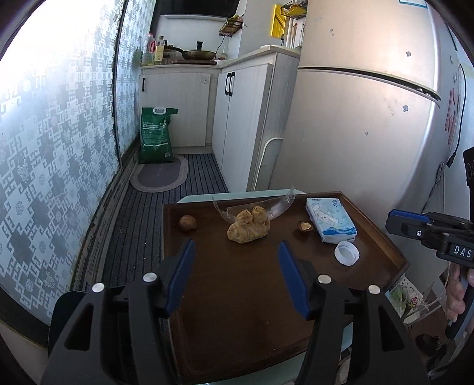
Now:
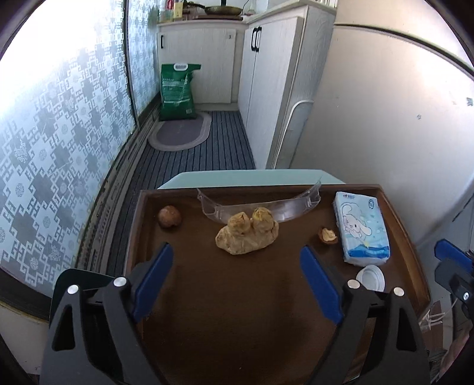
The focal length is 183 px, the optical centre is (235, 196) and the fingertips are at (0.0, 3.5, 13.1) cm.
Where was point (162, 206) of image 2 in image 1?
[181, 215]
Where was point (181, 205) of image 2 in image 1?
[195, 215]
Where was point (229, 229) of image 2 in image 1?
[237, 222]
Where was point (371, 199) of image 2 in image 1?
[334, 199]
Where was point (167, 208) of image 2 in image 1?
[186, 216]
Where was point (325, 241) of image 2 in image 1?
[303, 230]
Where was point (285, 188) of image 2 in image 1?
[269, 198]
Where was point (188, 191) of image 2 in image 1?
[200, 203]
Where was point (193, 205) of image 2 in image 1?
[204, 214]
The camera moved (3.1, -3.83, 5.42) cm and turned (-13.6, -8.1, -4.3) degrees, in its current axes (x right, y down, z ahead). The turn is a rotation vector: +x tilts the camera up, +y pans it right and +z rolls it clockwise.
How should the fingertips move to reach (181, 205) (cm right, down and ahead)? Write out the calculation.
Same point in image 1: (195, 215)
Lens distortion: small
With the camera's turn undone = (195, 215) rotated by (13.6, 8.1, 4.3) degrees = (222, 169)
Disparity in x = 222 - 181 = 41 px
Pixels from centre = 222 - 235 = -13 px
Depth = (focal length * move right - pixels from centre * move ahead) / disparity = (183 * 3.1 - (-13) * 5.42) / 41 = (567.3 - (-70.46)) / 41 = 637.76 / 41 = 15.6 cm
Right of the camera ≈ -4.8 cm
Down from the camera ≈ 0.9 cm
From the fingertips = (right, down, depth) - fingertips = (-4.8, 0.9, 15.6) - (0.0, 3.5, 13.1) = (-4.8, -2.6, 2.5) cm
Would closing now pinch that exact spot? no
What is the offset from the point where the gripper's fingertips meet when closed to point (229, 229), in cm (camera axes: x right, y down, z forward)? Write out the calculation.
Same point in image 1: (237, 222)
Lens distortion: small
With the camera's turn undone = (237, 222) rotated by (13.6, 8.1, 4.3) degrees = (263, 179)
Disparity in y = 179 - 229 = -50 px
Pixels from centre = 179 - 196 = -17 px
Depth = (focal length * move down - pixels from centre * move ahead) / disparity = (183 * (-3.83) - (-17) * 5.42) / (-50) = (-700.89 - (-92.14)) / (-50) = -608.75 / (-50) = 12.2 cm
Right of the camera = (x - centre x) * depth / focal length = (229 - 235) * 12.2 / 183 = -0.4 cm
Down from the camera = (y - centre y) * depth / focal length = (229 - 196) * 12.2 / 183 = 2.2 cm
From the fingertips = (right, down, depth) - fingertips = (-0.4, 2.2, 12.2) - (0.0, 3.5, 13.1) = (-0.4, -1.3, -0.9) cm
Would closing now pinch that exact spot? maybe
